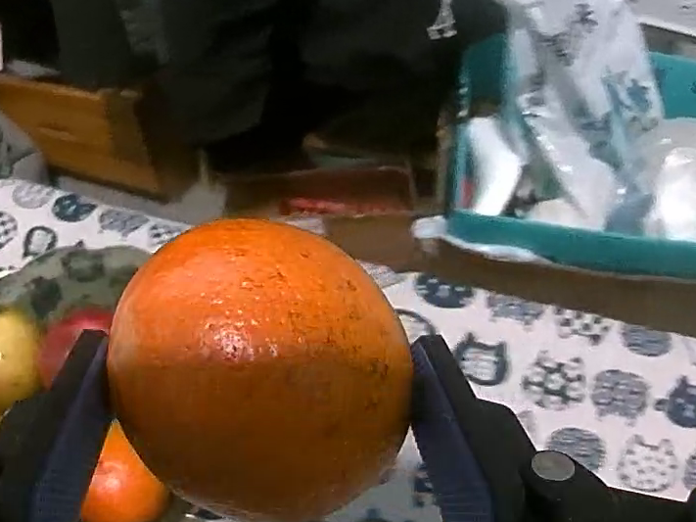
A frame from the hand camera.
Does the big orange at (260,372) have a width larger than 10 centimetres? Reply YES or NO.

NO

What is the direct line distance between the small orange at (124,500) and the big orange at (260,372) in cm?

24.8 centimetres

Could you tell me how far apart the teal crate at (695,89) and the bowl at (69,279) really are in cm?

68.6 centimetres

